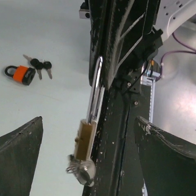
Report fingertip-to-long padlock @ (85,139) range.
about 2.6 cm
How far the fingers are from the key @ (82,173)?
about 4.3 cm
Along the gripper's pointing direction, how far is the fingertip plane from the orange padlock @ (22,74)?
about 24.5 cm
What left-right shift would put the TCP in line with the orange padlock @ (22,74)?
left by 16.5 cm
